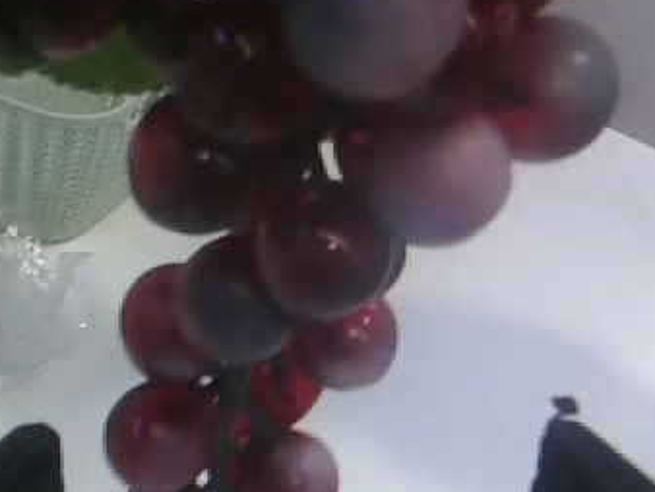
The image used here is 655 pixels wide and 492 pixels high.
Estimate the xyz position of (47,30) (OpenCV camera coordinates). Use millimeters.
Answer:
(-35, -27, 117)

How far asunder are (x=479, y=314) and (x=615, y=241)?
14.9 centimetres

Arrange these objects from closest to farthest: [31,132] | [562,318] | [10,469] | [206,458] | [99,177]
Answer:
[10,469] → [206,458] → [31,132] → [99,177] → [562,318]

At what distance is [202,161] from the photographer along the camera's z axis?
4.53 inches

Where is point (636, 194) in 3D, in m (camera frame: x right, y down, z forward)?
(0.221, -0.037, 0.696)

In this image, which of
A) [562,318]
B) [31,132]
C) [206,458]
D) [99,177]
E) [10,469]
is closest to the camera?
[10,469]

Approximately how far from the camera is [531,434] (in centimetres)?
48.9

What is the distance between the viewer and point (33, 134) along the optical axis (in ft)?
1.40

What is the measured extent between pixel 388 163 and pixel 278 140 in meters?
0.01

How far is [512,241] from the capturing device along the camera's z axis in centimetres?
61.0

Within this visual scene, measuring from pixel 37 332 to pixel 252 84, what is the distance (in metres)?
0.37

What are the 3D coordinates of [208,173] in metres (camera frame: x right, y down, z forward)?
(-0.015, -0.009, 0.116)

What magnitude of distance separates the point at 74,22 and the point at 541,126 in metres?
0.06

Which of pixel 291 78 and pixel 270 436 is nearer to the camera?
pixel 291 78

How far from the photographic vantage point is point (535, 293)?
1.893 feet

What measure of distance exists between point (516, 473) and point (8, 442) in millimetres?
389

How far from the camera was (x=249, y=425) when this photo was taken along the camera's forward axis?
0.473ft

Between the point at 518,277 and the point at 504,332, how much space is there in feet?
0.17

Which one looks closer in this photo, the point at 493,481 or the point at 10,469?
the point at 10,469

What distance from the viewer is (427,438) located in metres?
0.47

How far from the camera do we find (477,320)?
1.782 ft

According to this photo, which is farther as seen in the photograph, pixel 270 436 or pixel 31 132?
pixel 31 132

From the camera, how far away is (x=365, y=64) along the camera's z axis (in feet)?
0.32
